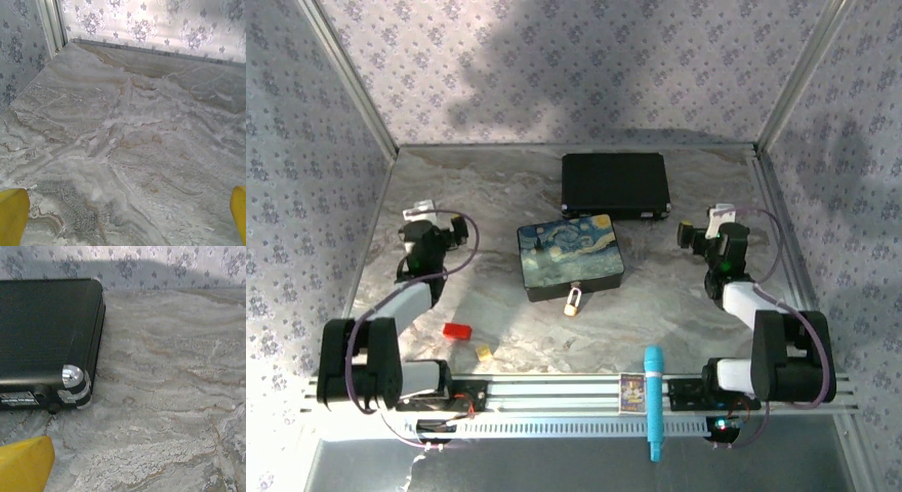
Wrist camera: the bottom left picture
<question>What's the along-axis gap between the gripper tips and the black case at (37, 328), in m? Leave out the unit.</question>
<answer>0.154</answer>
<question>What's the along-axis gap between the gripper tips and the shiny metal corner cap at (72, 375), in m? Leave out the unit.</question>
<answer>0.098</answer>
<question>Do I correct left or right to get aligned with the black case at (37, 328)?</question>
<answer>left</answer>
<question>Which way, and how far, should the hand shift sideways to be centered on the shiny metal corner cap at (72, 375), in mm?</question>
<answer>74 left</answer>
